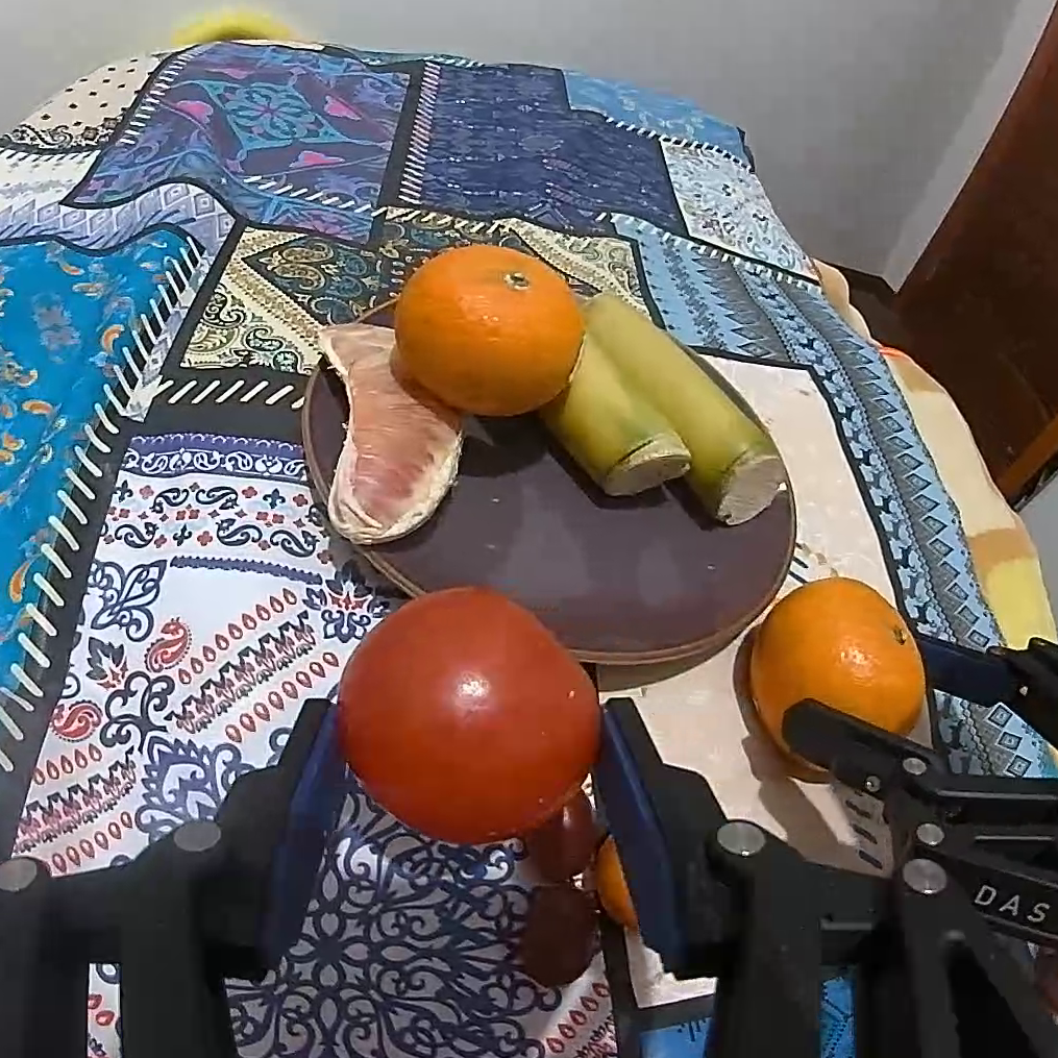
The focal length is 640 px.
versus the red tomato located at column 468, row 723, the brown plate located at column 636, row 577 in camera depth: farther
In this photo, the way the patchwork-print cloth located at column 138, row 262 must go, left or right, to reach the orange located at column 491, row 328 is right.
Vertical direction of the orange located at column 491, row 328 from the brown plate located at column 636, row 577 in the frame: up
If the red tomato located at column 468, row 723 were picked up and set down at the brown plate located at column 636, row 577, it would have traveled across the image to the right.
